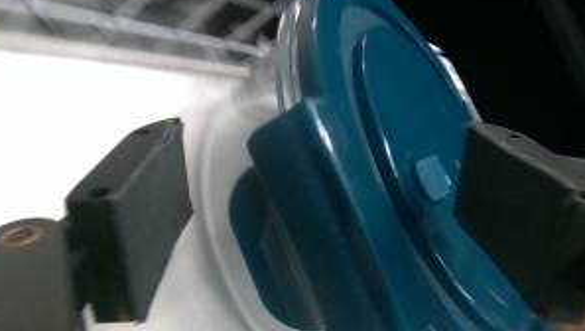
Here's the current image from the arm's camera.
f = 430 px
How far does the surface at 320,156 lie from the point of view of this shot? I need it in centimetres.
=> ~9.1 centimetres
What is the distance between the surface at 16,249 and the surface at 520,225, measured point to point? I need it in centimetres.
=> ~9.0 centimetres
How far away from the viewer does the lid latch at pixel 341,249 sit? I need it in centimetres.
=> ~9.0 centimetres
